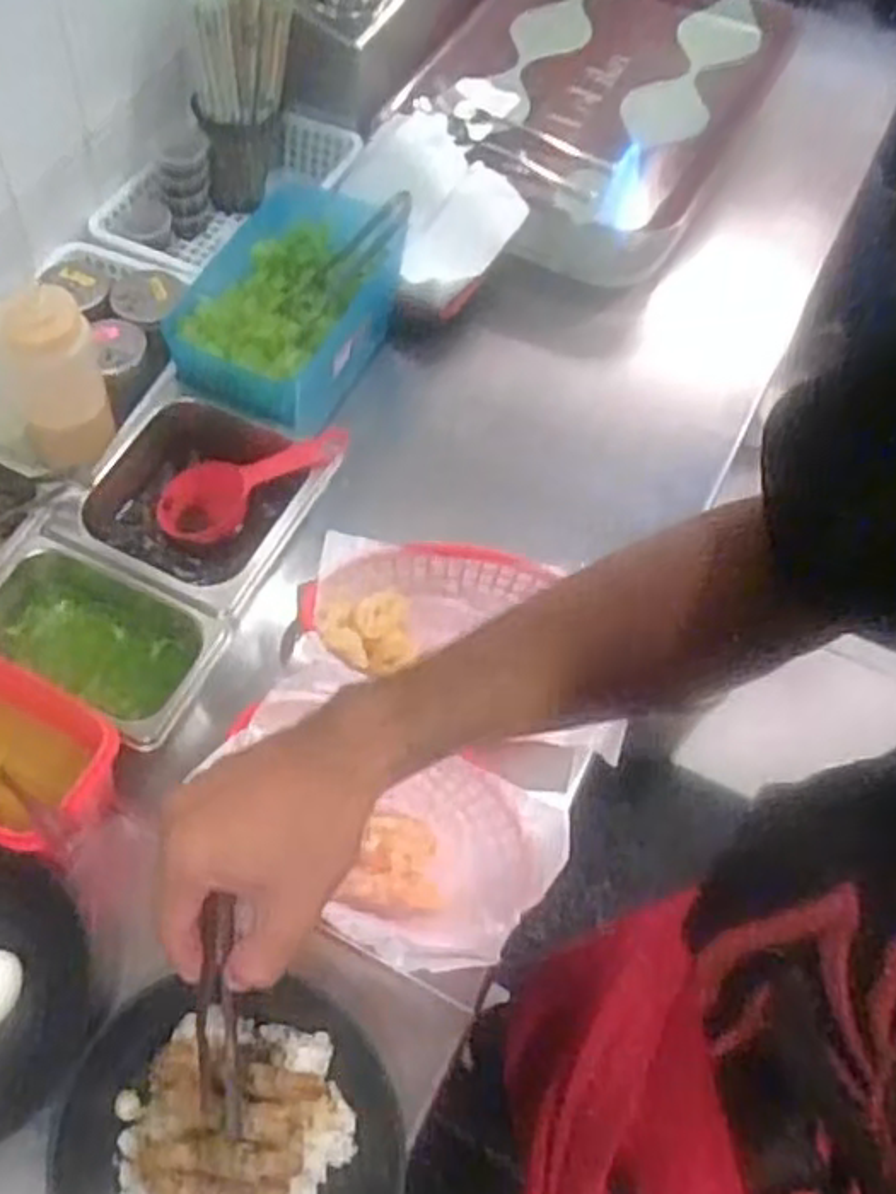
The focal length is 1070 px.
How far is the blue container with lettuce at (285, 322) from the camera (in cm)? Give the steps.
Endpoints: (332, 192), (241, 413)
True span ~ 20.1 cm
Span in the image = sqrt((332 - 241)**2 + (413 - 192)**2) = 239 px
Distance from the camera = focal length * true span / span in the image = 1070 * 20.1 / 239 = 90.0 cm
